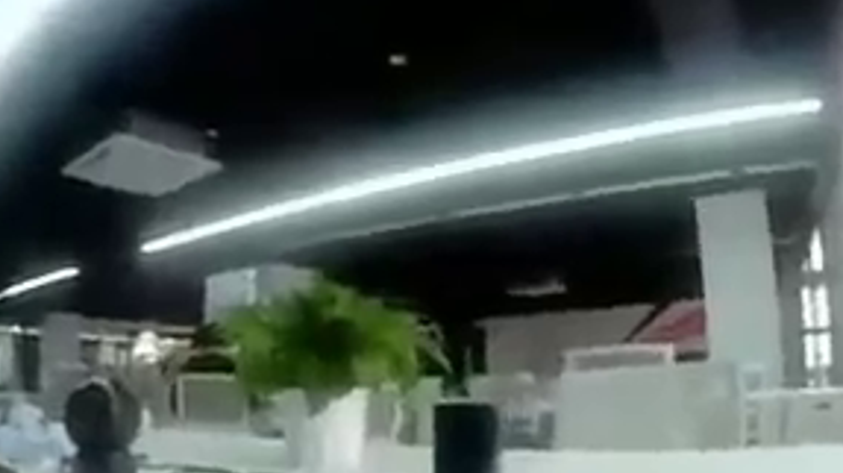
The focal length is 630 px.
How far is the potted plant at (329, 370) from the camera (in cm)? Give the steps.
Real size ≈ 26.8 cm
Edge pixels: (277, 403), (414, 318)
Size in the image = √((414 - 277)² + (403 - 318)²) = 161 px
Distance from the camera = focal length · real size / size in the image = 630 · 26.8 / 161 = 104.9 cm
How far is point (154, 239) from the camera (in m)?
5.258
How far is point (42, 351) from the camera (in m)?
5.226
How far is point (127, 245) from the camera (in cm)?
538.3
